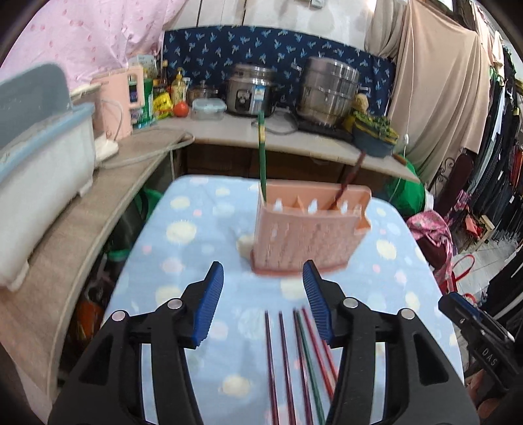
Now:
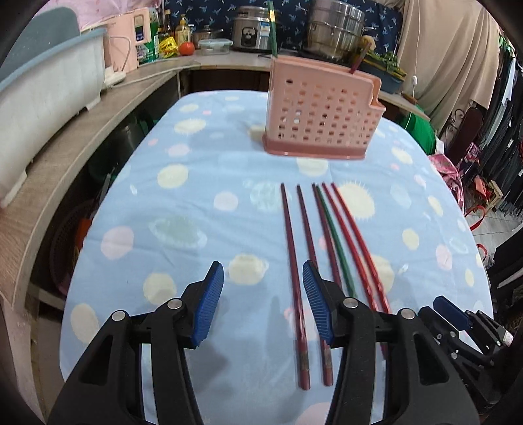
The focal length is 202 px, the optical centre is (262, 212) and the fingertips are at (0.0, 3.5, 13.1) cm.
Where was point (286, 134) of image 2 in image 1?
[272, 262]
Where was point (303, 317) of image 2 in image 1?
[278, 417]
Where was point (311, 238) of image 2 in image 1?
[287, 363]
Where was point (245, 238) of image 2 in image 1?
[234, 363]
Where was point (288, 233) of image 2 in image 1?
[269, 361]
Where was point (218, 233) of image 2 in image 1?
[212, 357]
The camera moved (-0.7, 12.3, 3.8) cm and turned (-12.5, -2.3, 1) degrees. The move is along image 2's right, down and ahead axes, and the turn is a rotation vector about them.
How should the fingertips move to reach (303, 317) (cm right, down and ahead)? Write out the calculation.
In image 1: (278, 417)
Lens distortion: too large to triangulate
Depth by eye ≈ 16.6 cm
Right of the camera ≈ 3.9 cm
Down from the camera ≈ 9.9 cm
From the fingertips = (right, down, depth) - fingertips = (3.9, 9.9, 16.6) - (0.0, 3.5, 13.1) = (3.9, 6.4, 3.5) cm
Between the fingers? no
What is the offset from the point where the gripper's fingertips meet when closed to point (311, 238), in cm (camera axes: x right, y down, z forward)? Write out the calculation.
In image 1: (287, 363)
Lens distortion: too large to triangulate
Depth by eye ≈ 21.7 cm
Right of the camera ≈ 5.4 cm
Down from the camera ≈ 3.0 cm
From the fingertips = (right, down, depth) - fingertips = (5.4, 3.0, 21.7) - (0.0, 3.5, 13.1) = (5.4, -0.5, 8.6) cm
Between the fingers? no
